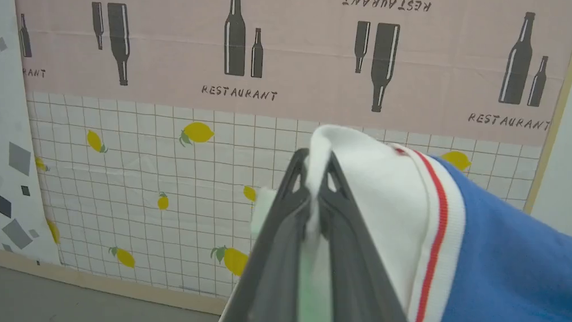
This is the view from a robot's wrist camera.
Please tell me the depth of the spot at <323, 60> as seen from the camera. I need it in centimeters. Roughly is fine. 57 cm
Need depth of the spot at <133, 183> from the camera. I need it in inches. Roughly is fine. 29 in
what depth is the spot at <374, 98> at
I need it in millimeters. 577 mm
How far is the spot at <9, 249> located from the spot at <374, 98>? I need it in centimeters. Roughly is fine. 120 cm
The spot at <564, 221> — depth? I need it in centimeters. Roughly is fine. 66 cm
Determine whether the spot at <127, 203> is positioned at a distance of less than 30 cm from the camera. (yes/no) no
